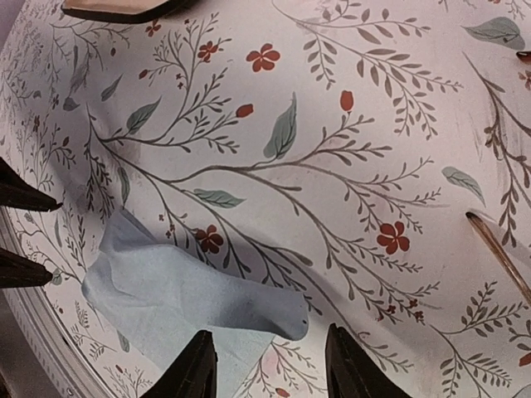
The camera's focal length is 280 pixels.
Determine if the end effector, advanced 22 millimeters along its pointing direction, would still be short of the light blue cloth seen at 158,293.
1. No
2. Yes
2.
Is the pointing axis of your fingers within 30 millimeters of the light blue cloth seen at 158,293?
1. Yes
2. No
2.
